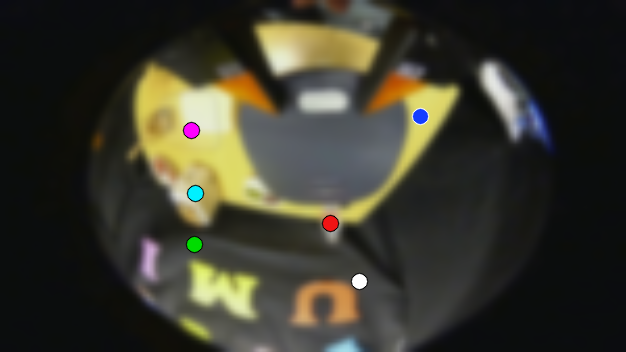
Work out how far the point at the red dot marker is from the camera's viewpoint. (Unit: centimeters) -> 45.2 cm
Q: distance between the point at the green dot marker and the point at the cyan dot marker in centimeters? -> 40.0 cm
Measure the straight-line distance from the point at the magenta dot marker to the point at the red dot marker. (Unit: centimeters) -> 50.8 cm
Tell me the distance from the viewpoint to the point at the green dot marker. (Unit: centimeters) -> 49.3 cm
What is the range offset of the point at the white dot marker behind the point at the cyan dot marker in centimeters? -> 17.6 cm
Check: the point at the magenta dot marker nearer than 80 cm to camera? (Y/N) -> Y
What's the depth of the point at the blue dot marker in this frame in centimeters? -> 30.6 cm
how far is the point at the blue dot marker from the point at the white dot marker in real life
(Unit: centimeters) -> 76.3 cm
